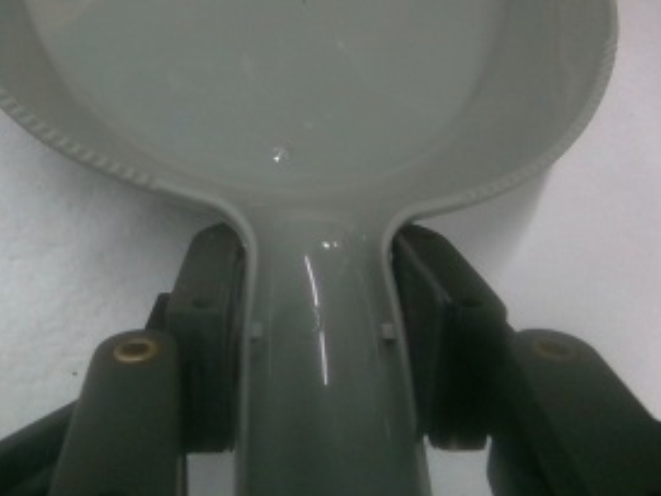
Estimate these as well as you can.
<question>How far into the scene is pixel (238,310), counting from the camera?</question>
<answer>8.2 centimetres</answer>
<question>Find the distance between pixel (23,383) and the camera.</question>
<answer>11.1 centimetres</answer>
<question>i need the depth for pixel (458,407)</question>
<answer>7.8 centimetres</answer>
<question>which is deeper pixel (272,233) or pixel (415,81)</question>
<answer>pixel (415,81)</answer>
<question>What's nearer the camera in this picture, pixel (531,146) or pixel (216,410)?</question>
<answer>pixel (216,410)</answer>
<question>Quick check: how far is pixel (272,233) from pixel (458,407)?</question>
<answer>4.2 centimetres</answer>
